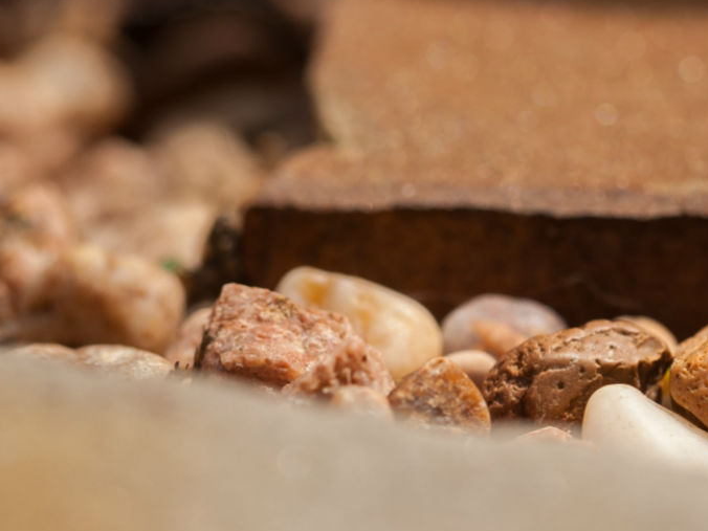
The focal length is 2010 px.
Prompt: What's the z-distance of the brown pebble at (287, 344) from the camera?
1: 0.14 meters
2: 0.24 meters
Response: 1: 0.14 meters

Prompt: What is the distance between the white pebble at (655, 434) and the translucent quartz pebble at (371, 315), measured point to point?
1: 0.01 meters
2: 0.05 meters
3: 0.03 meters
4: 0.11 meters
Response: 3: 0.03 meters

